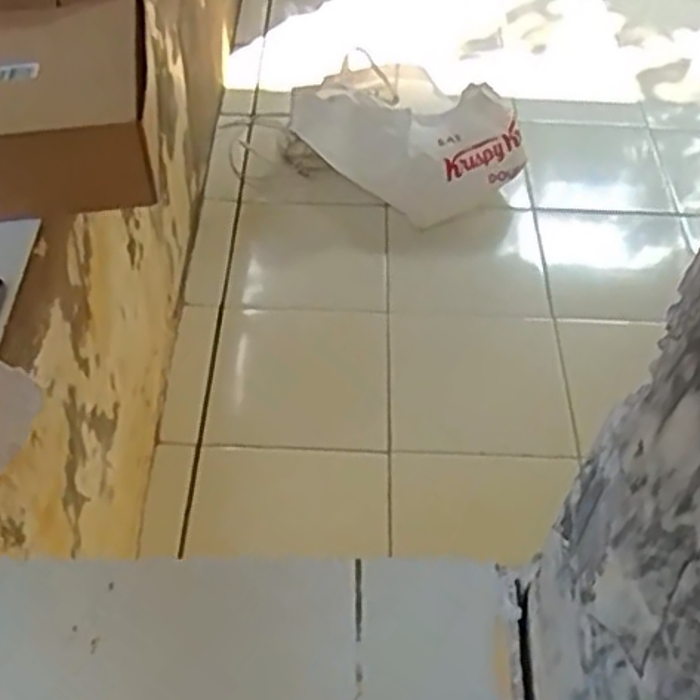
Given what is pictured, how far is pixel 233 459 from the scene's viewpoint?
135.9 centimetres

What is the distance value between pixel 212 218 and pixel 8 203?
0.909 meters

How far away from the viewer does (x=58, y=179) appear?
798mm

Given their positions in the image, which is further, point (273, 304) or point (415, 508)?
point (273, 304)

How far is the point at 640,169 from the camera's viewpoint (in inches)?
97.01

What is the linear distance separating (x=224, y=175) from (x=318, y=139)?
0.222 meters

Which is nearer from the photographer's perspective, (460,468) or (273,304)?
(460,468)

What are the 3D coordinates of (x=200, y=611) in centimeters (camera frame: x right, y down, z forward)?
(-10.3, 18.0, 57.6)

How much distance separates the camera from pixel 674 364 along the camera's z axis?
14.10 inches

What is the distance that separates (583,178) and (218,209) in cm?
128.4

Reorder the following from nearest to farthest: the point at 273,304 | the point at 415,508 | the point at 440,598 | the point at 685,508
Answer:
the point at 685,508 → the point at 440,598 → the point at 415,508 → the point at 273,304

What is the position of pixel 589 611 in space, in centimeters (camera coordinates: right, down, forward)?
(12.5, 13.7, 44.4)

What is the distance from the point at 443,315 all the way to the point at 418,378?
163 mm

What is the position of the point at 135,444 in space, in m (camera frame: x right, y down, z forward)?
(-0.302, 0.133, 1.175)

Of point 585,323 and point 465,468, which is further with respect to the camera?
point 585,323

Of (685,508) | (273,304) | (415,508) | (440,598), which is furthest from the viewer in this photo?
(273,304)

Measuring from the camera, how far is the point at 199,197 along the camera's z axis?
170.4cm

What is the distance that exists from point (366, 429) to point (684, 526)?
3.841 ft

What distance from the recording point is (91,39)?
0.901 meters

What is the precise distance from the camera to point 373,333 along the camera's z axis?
156.1 centimetres

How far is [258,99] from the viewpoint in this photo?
199.1 centimetres

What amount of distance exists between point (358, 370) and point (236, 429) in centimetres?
28.0

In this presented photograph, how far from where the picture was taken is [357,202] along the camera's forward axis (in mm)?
1726
